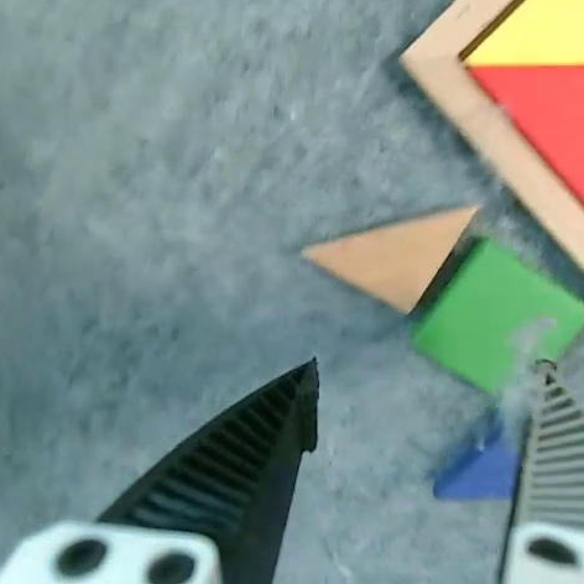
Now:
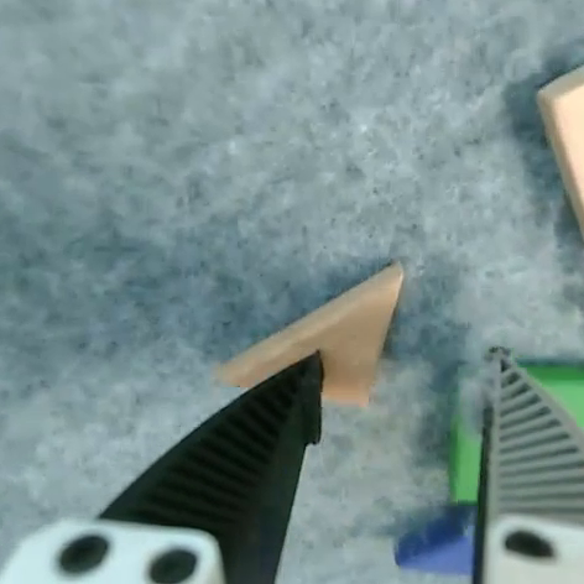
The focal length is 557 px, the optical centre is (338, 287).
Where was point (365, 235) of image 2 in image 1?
[324, 195]
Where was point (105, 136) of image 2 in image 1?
[147, 169]
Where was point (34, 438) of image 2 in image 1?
[140, 415]
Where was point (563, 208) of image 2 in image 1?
[454, 136]
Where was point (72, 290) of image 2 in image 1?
[146, 284]
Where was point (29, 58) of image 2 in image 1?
[98, 132]
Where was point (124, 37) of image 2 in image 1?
[146, 104]
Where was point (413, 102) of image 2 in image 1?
[326, 90]
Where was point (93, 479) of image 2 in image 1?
hidden
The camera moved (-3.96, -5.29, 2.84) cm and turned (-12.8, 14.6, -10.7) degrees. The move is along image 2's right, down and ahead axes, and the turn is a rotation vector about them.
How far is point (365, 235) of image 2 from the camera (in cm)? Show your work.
In image 1: (324, 195)
Lens distortion: small
Corrected for the turn = (324, 195) rotated by (12.8, -14.6, 10.7) degrees = (204, 39)
Shift in y = 39 - 235 = -196 px
Pixels from centre = 39 - 287 = -248 px
Depth = (focal length * move down - pixels from centre * move ahead) / shift = (557 * (-5.29) - (-248) * 2.84) / (-196) = (-2946.53 - (-704.32)) / (-196) = -2242.21 / (-196) = 11.4 cm
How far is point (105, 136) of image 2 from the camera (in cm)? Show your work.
In image 1: (147, 169)
Lens distortion: small
Corrected for the turn = (147, 169) rotated by (12.8, -14.6, 10.7) degrees = (-12, -55)
Shift in y = -55 - 136 = -191 px
Pixels from centre = -55 - 287 = -342 px
Depth = (focal length * move down - pixels from centre * move ahead) / shift = (557 * (-5.29) - (-342) * 2.84) / (-191) = (-2946.53 - (-971.28)) / (-191) = -1975.25 / (-191) = 10.3 cm
